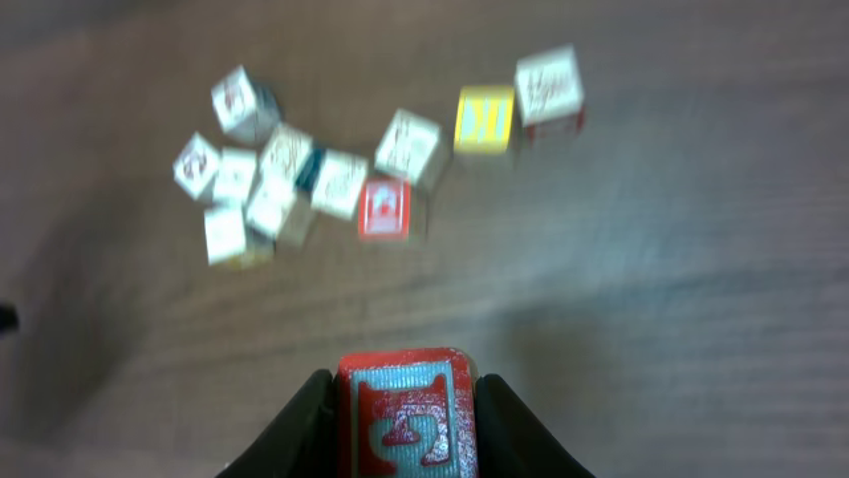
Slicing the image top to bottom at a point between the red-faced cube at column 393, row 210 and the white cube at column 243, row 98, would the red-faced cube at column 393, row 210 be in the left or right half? right
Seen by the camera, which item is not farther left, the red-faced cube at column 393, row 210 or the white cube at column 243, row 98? the red-faced cube
